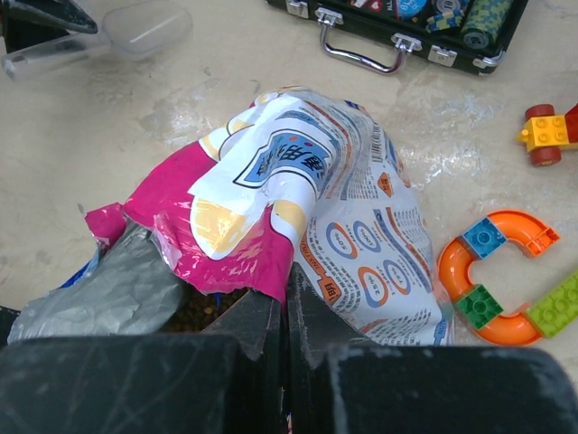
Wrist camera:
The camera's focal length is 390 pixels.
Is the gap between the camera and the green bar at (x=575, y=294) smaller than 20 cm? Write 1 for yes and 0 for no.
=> 0
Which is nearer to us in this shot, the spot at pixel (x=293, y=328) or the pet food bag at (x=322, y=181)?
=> the spot at pixel (x=293, y=328)
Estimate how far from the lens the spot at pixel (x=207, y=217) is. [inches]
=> around 6.2 in
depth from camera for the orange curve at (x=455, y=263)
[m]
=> around 0.410 m
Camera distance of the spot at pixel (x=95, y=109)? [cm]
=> around 52.0 cm
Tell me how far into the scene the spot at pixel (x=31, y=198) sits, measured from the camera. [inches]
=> around 20.1 in
